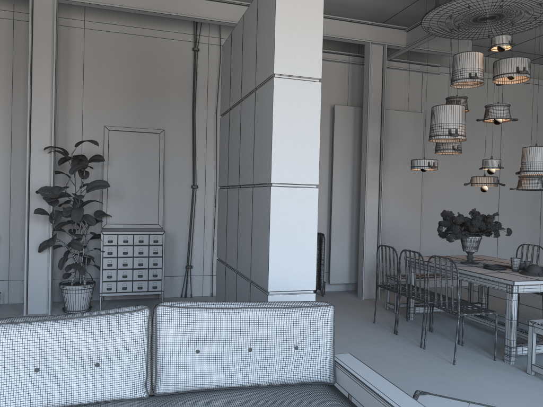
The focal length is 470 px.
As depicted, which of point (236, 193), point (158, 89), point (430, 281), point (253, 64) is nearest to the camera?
point (253, 64)

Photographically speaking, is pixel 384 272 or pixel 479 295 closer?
pixel 479 295

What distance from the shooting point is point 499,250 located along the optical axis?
8.68 metres

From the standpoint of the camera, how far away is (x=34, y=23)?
570 cm

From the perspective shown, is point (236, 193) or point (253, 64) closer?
point (253, 64)

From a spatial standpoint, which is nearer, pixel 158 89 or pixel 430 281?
pixel 158 89

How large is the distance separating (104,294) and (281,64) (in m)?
3.96

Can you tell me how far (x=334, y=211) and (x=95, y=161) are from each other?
3616 mm

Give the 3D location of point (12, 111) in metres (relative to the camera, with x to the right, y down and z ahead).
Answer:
(-3.42, -1.22, 6.23)

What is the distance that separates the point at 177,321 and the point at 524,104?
28.2 ft

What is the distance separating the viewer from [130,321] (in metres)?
2.31

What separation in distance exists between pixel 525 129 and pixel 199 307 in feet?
27.5

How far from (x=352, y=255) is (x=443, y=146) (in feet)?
8.23

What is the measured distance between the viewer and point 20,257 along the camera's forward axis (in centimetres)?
629

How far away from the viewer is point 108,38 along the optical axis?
656 centimetres

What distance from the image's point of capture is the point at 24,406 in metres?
2.11

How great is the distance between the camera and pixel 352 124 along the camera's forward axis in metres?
7.54

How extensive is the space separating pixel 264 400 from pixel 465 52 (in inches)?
169

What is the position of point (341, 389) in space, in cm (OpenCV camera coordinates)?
(55, 148, 374)

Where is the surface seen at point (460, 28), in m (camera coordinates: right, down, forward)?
(2.34, -2.17, 5.83)

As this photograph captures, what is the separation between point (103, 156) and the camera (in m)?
6.51

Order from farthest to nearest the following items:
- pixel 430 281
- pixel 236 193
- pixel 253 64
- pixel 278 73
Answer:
1. pixel 430 281
2. pixel 236 193
3. pixel 253 64
4. pixel 278 73

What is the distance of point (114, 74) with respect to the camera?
660cm
